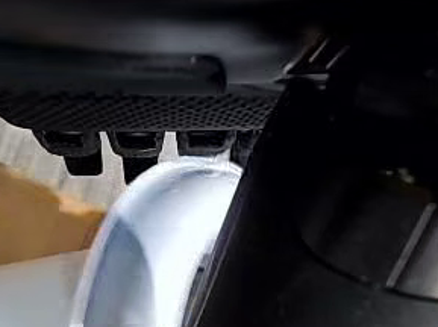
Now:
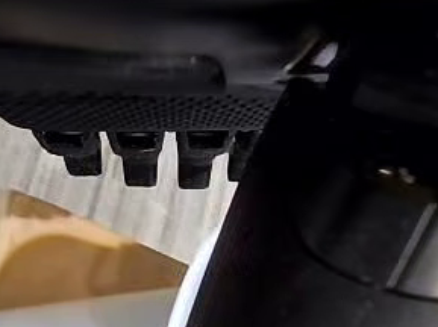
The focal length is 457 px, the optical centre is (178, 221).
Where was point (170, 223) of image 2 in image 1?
hidden
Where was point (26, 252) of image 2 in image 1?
out of view
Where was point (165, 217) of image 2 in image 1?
hidden
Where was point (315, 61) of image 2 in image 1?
on the gripper
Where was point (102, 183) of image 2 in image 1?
hidden
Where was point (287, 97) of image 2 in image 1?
on the gripper
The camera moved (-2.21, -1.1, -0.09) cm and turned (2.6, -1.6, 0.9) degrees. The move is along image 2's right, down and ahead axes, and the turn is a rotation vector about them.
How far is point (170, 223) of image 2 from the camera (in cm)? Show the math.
Match in image 1: hidden, so can't triangulate
Depth by eye ≈ 73.6 cm
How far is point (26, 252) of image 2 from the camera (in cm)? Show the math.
Match in image 1: out of view, so can't triangulate
Depth by eye ≈ 44.7 cm
